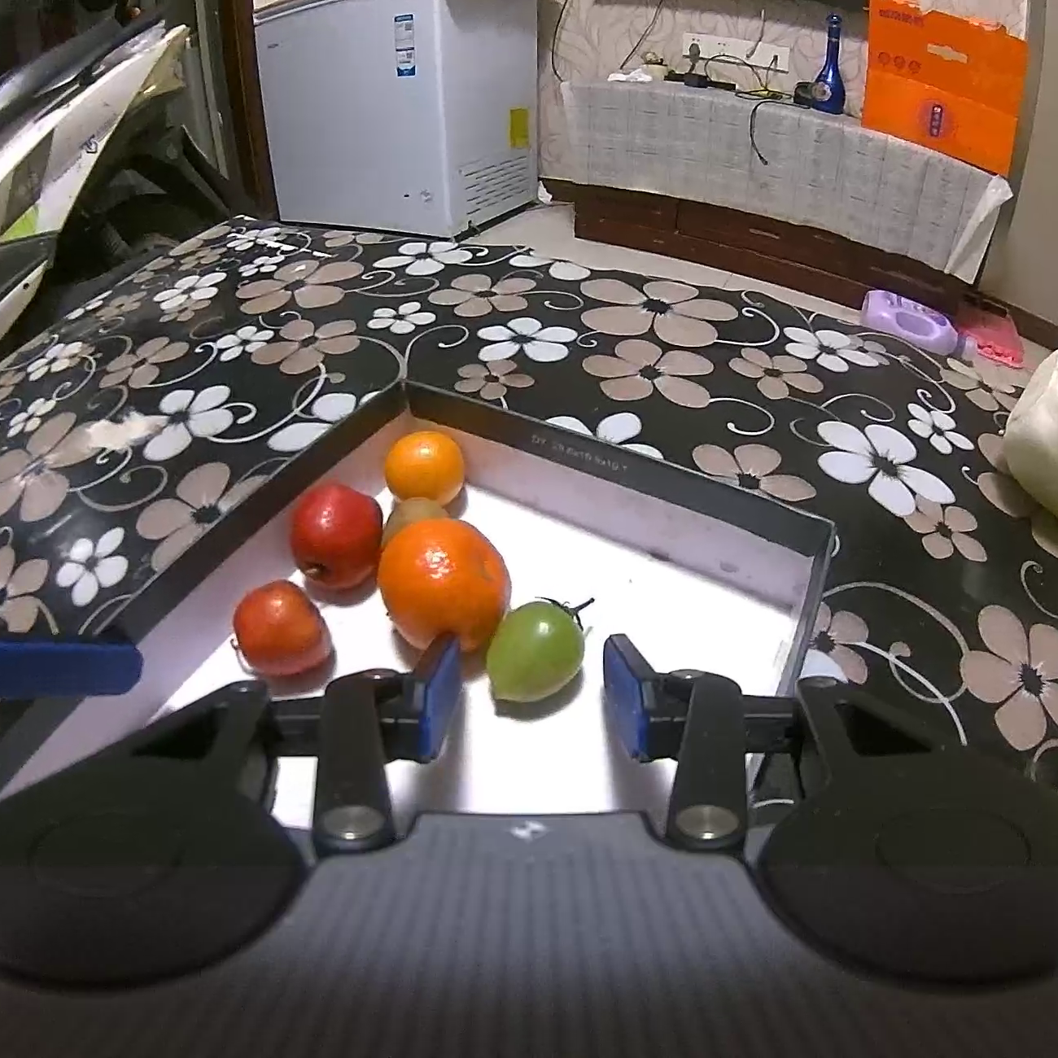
Jaw opening for the green tomato? I need it in cm. Round it. Tell me briefly.
3cm

Give the depth of the green tomato relative to the camera. I need it in cm. Round it. Answer in a sentence.
It's roughly 16cm from the lens.

